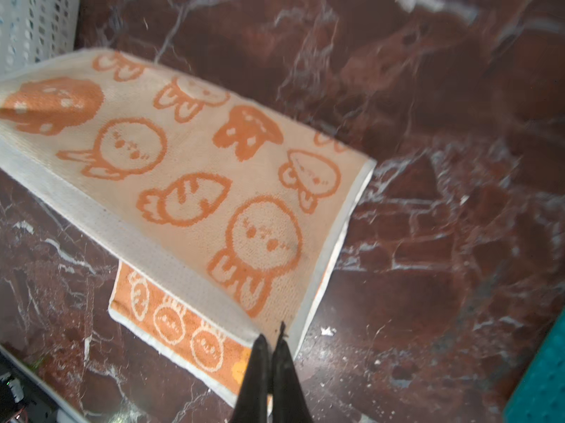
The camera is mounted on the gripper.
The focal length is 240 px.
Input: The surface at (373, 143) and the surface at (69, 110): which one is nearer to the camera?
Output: Closer: the surface at (69, 110)
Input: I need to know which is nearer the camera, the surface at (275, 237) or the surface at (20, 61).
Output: Looks like the surface at (275, 237).
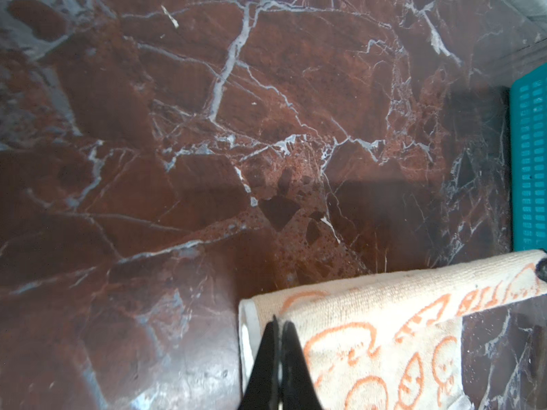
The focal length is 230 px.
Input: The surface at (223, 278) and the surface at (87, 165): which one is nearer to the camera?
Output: Closer: the surface at (87, 165)
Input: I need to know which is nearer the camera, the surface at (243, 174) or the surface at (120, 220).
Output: Looks like the surface at (120, 220).
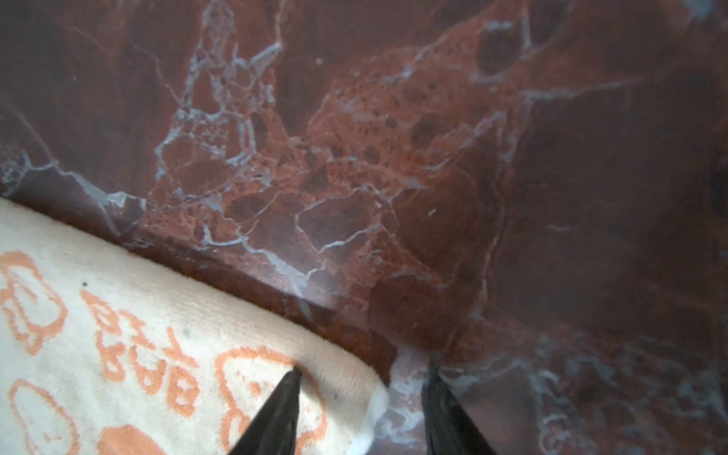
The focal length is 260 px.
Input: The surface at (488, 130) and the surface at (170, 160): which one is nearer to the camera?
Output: Closer: the surface at (488, 130)
